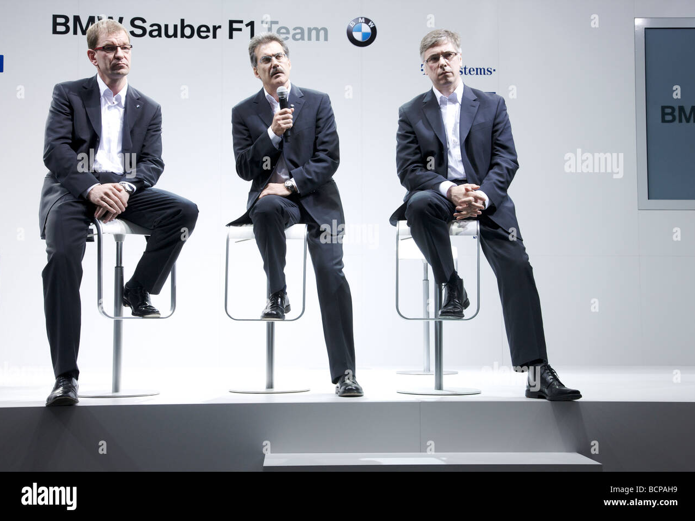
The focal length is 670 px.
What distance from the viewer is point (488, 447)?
7.45 feet

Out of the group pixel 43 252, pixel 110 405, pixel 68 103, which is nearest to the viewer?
pixel 110 405

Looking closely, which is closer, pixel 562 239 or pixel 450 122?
pixel 450 122

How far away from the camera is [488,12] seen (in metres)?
4.37

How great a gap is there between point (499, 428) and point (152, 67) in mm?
3187

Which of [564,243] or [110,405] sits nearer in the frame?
[110,405]

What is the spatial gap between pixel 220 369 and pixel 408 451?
1980 millimetres

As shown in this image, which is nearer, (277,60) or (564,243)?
(277,60)

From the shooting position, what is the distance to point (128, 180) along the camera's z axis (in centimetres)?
266

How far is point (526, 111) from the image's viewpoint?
4.38 meters

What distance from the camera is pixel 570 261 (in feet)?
14.3

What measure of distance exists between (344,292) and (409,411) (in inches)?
22.5

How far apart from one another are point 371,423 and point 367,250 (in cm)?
213

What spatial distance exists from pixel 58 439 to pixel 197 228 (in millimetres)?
2236

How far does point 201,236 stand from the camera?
4.24 m

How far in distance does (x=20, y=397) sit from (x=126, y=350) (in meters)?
1.74

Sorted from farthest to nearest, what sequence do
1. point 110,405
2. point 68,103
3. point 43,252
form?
point 43,252, point 68,103, point 110,405

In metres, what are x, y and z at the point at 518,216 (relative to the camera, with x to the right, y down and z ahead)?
(1.13, -0.29, 4.40)

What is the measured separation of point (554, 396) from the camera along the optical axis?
2316 millimetres

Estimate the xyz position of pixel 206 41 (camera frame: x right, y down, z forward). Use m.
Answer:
(-0.90, -1.40, 4.27)

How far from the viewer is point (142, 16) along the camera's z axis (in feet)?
13.9

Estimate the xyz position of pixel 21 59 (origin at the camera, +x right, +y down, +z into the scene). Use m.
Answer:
(-2.04, -1.25, 4.19)

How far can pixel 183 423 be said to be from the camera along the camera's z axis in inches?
87.7
